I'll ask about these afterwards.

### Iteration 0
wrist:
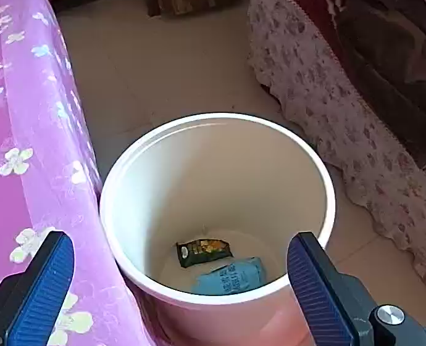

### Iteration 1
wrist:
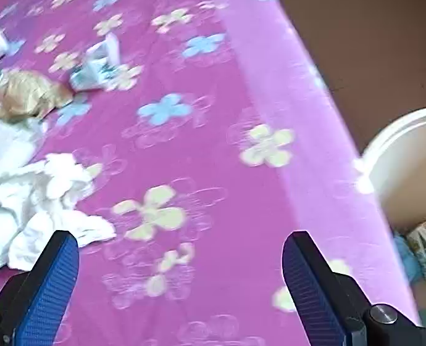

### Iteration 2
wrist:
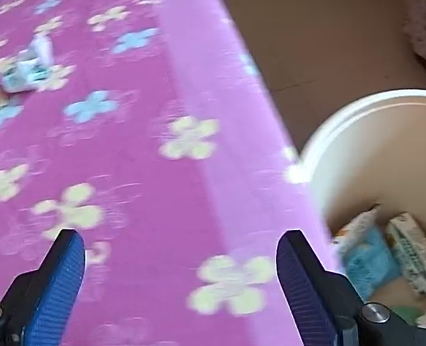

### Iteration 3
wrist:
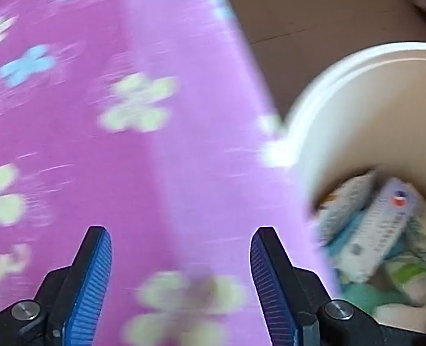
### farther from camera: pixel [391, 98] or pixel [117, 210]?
Pixel [391, 98].

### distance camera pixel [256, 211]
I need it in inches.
6.0 inches.

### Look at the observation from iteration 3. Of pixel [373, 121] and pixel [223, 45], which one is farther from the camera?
Pixel [373, 121].

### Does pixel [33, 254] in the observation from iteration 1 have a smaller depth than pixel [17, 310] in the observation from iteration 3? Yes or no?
No.

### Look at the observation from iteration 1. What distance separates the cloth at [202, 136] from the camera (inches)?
11.3 inches.

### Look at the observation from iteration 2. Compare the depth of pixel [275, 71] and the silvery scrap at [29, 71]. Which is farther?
Pixel [275, 71].

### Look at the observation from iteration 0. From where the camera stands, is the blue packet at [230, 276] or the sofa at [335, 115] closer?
The blue packet.

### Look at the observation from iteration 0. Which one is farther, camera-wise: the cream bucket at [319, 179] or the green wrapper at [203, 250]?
The green wrapper.

